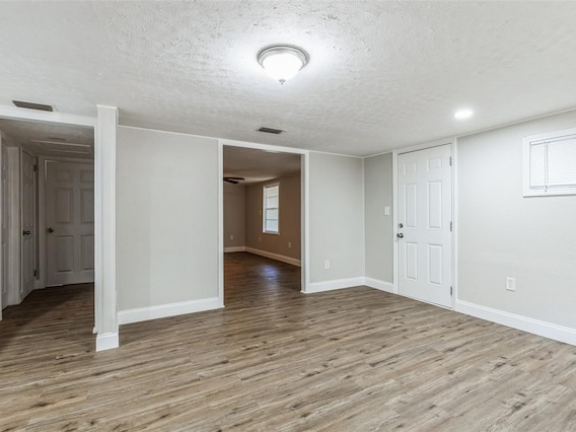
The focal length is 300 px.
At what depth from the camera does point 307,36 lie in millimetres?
1712

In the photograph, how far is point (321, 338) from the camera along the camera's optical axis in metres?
3.08

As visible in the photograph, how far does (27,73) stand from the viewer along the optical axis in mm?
2221

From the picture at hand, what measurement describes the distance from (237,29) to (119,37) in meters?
0.69

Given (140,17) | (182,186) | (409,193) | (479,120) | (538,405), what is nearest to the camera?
(140,17)

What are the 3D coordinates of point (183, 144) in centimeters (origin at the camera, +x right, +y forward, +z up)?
(-132, 386, 90)

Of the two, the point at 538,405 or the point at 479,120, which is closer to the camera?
the point at 538,405

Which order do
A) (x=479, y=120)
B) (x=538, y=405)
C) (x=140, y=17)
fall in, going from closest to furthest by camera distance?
(x=140, y=17)
(x=538, y=405)
(x=479, y=120)

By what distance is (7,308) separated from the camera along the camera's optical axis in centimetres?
405

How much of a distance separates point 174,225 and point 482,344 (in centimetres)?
360

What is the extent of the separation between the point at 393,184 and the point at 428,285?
1.60 metres

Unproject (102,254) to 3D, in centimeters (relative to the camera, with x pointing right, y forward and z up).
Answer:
(-169, 282, -35)

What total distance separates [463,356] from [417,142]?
2782mm

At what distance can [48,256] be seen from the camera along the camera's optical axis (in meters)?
5.35

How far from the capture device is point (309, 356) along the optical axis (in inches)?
106

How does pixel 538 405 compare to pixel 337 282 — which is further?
pixel 337 282

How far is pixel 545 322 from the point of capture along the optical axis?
3072mm

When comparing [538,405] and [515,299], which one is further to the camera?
[515,299]

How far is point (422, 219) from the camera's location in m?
4.36

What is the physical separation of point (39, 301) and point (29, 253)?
2.98ft

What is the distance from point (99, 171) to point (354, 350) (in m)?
2.86

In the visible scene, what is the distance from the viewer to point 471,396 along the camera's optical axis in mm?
2083

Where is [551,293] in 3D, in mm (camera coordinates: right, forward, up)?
(2679, 3036, -789)
